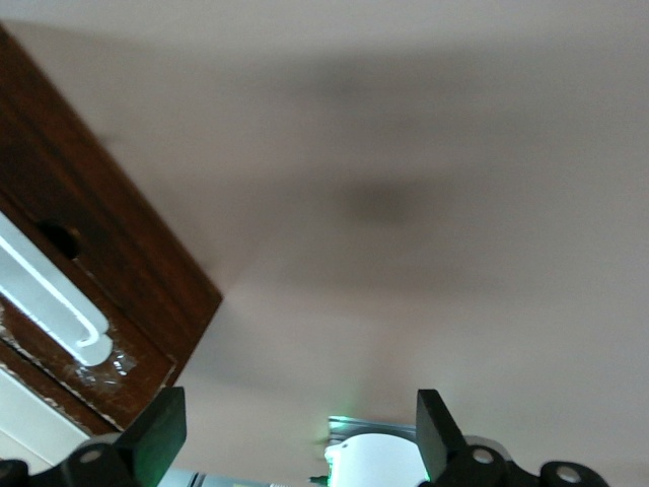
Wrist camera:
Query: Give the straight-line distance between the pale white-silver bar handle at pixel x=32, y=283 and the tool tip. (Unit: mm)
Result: About 254 mm
